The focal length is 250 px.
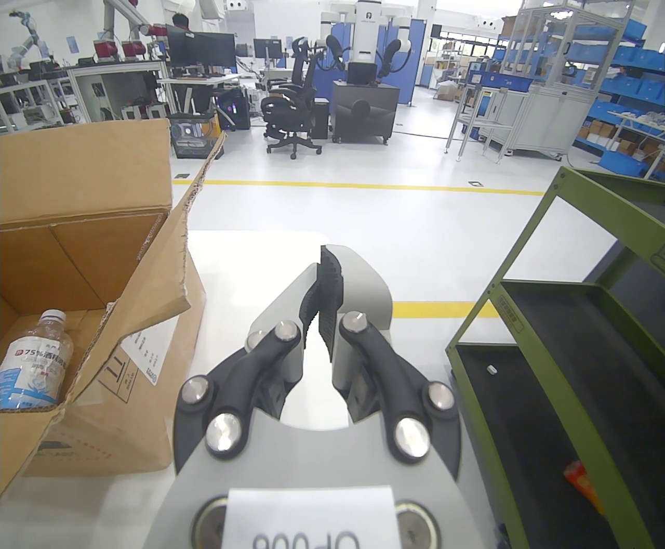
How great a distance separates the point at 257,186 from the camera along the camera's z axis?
223.6 cm

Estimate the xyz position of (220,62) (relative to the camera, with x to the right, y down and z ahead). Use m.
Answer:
(-1.150, -2.378, 2.783)

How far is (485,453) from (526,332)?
0.361 m

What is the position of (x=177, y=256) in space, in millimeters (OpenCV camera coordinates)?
(-69, -5, 120)

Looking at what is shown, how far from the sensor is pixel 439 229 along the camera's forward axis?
1757 millimetres

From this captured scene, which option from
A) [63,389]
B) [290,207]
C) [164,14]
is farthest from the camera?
[164,14]

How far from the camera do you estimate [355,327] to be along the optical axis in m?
0.086

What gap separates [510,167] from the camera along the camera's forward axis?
112.29 inches

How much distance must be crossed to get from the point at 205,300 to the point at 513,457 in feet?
2.872

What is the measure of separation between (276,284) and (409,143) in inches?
144.51

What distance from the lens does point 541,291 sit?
0.670 m

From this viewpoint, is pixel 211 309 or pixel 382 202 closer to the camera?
pixel 211 309

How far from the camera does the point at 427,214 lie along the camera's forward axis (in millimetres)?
1913

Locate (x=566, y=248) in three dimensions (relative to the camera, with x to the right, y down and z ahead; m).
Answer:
(1.742, -0.127, 1.622)

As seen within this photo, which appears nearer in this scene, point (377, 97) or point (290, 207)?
point (290, 207)

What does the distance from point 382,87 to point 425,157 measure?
983 mm

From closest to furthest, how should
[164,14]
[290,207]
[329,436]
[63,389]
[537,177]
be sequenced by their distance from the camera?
[329,436]
[63,389]
[290,207]
[537,177]
[164,14]

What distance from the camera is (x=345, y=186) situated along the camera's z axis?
7.447ft

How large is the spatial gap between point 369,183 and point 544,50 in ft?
10.786

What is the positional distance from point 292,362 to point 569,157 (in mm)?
5137

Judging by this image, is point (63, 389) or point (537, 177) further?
point (537, 177)

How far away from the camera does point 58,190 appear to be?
0.290m

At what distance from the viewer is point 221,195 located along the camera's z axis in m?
2.078
